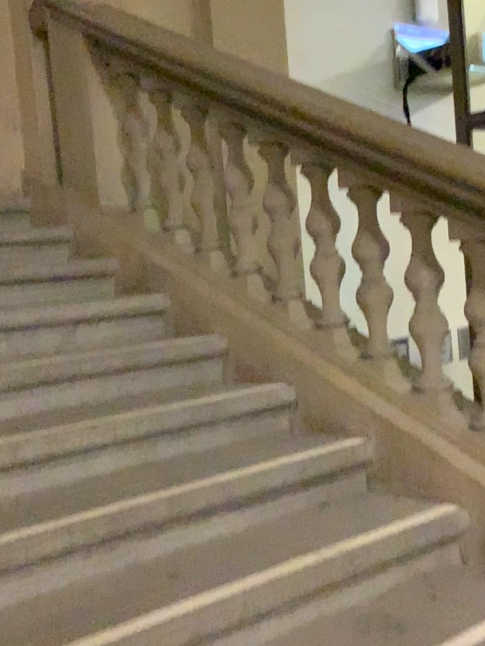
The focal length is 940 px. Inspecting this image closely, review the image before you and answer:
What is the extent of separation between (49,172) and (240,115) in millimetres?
1161

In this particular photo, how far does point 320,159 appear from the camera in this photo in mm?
3049

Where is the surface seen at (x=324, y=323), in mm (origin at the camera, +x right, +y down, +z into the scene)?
(274, 2, 3170)

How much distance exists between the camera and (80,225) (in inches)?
153

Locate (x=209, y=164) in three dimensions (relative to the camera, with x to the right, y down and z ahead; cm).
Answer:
(-12, -59, 351)

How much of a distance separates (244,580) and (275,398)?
0.93 m

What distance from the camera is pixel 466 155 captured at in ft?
8.73

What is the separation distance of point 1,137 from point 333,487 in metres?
2.40

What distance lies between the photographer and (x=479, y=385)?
2.73m

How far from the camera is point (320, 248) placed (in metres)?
3.15

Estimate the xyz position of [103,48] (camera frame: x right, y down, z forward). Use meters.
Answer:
(-0.56, -1.11, 3.79)

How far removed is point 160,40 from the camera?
355 centimetres

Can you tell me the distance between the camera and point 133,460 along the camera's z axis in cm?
254

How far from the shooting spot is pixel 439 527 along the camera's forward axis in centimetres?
256

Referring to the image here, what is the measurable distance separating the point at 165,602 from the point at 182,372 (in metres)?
1.13

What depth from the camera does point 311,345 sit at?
3.07m
